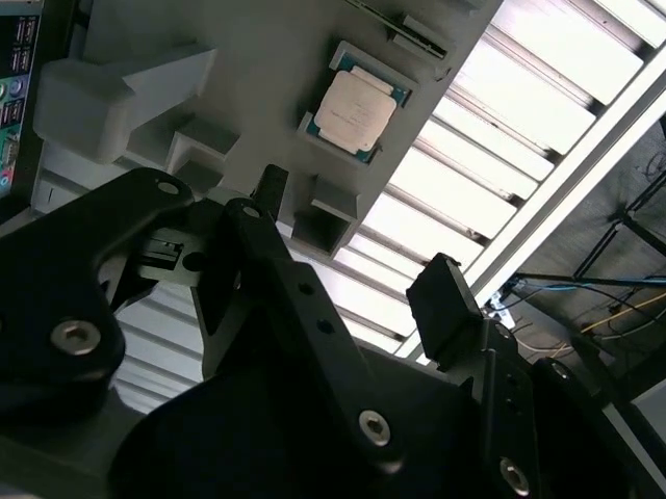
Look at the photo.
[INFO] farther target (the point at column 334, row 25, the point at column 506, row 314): The point at column 506, row 314
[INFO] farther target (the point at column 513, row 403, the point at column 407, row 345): The point at column 407, row 345
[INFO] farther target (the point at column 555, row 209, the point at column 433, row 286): The point at column 555, row 209
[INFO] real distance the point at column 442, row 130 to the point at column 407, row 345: 202 millimetres
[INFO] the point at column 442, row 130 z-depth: 289 millimetres
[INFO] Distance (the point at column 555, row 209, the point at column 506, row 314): 1155 millimetres
